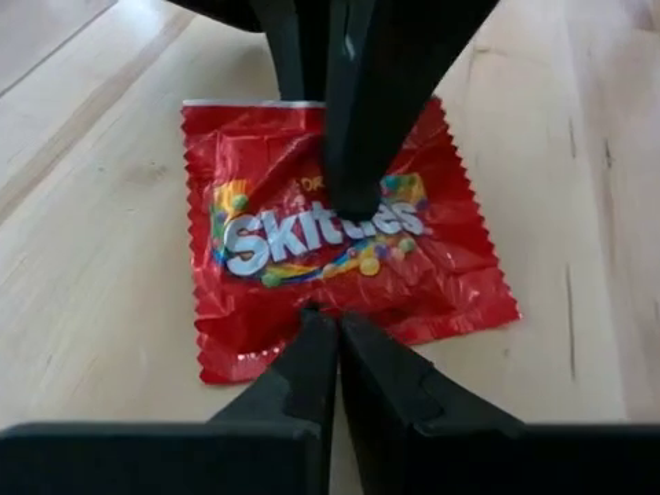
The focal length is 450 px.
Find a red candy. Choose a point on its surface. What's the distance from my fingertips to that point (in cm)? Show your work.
Where the fingertips would meet: at (338, 329), depth ≈ 11.0 cm
Red candy: at (404, 268), depth ≈ 11.5 cm
Forward = object depth - fingertip depth = 11.5 - 11.0 = 0.5 cm
Right of the fingertips ≈ 1.8 cm
Down from the fingertips ≈ -1.5 cm
Distance = √(forward² + right² + down²) = √(0.5² + 1.8² + (-1.5)²) = 2.4 cm
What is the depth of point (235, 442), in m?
0.035
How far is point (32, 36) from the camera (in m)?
0.199
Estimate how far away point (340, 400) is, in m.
0.100
